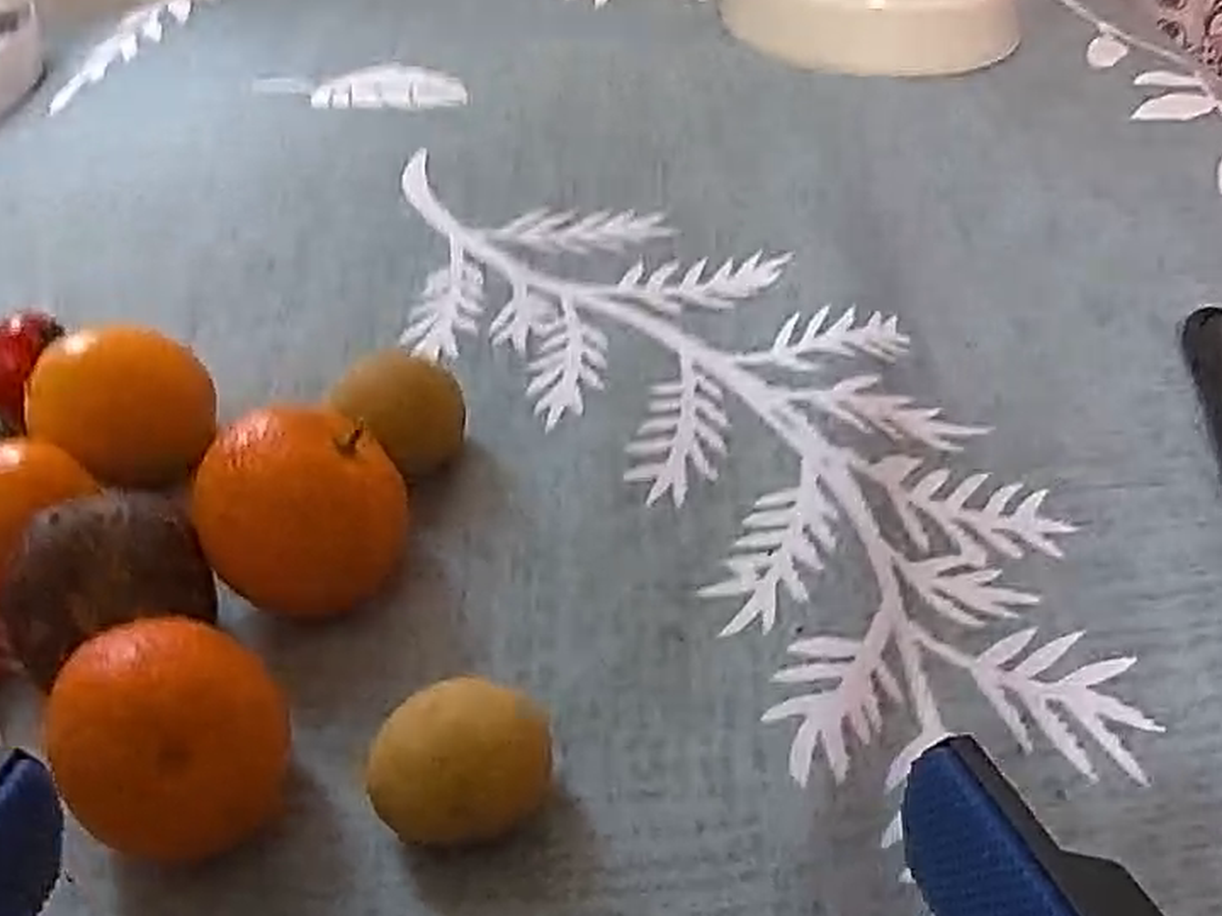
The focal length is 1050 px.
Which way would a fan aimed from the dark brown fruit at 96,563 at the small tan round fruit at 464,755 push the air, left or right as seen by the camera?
right

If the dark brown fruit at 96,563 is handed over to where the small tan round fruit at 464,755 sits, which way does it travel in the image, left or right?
right

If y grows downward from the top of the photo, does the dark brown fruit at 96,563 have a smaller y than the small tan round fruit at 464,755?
yes

